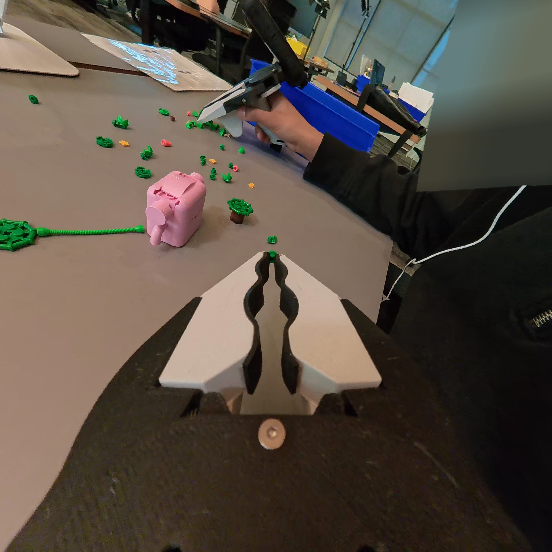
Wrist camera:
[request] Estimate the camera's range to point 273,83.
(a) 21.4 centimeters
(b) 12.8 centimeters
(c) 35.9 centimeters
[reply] c
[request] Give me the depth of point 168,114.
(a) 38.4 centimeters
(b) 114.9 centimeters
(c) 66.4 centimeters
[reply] a
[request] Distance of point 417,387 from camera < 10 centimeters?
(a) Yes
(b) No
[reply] a
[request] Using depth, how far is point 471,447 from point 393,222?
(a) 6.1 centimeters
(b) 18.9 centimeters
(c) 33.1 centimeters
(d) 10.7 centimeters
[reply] c
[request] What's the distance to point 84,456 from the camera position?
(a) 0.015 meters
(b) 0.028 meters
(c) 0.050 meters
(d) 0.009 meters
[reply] c
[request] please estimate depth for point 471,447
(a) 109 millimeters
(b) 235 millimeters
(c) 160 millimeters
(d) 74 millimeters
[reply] c
